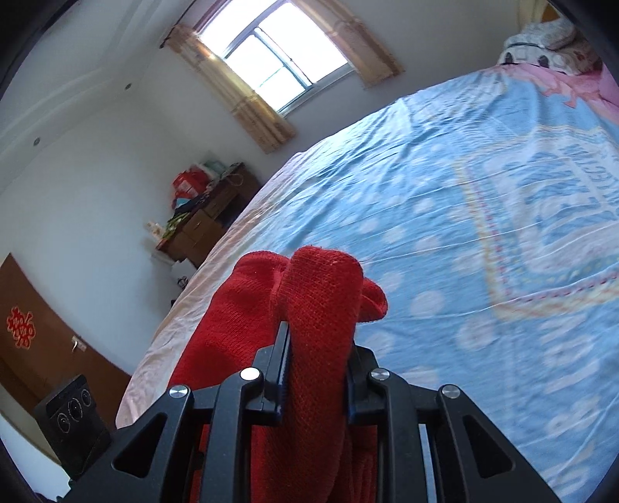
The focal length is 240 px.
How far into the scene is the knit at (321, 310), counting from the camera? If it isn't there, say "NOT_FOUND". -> Approx. 9.4 centimeters
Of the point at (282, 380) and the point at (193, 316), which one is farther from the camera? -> The point at (193, 316)
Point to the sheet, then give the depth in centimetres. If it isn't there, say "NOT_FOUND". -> (484, 232), 19.1 centimeters
